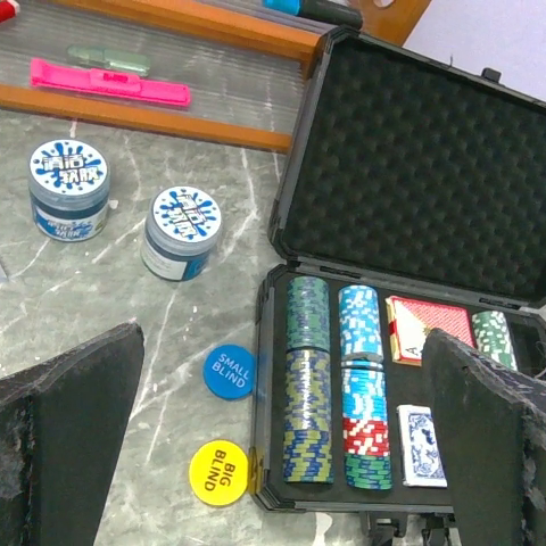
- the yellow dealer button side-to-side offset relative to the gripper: left: 6.1 cm
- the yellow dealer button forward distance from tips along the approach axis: 5.6 cm
